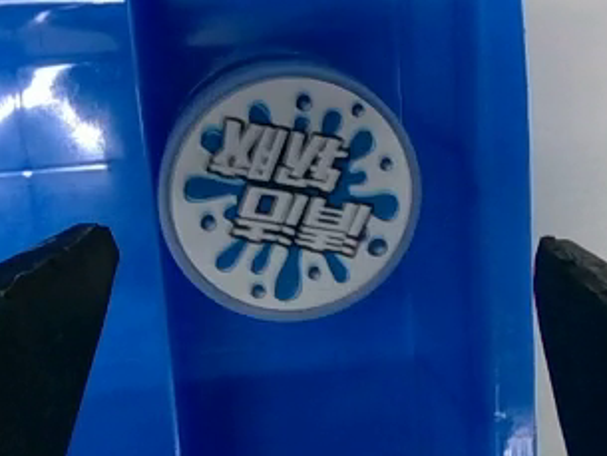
Tell me the distance from the viewpoint to the point at <8, 42>. approximately 24.1 cm
camera to the point at <514, 100> distance pls approximately 18.3 cm
ok so the point at <297, 271> and the point at <82, 94>, which one is further away from the camera in this shot the point at <82, 94>
is the camera less than 20 cm away from the point at <385, 449>
Return a boolean. false
Estimate depth: the point at <170, 196>. approximately 18.6 cm
What's the depth to the point at <600, 214>? approximately 27.7 cm
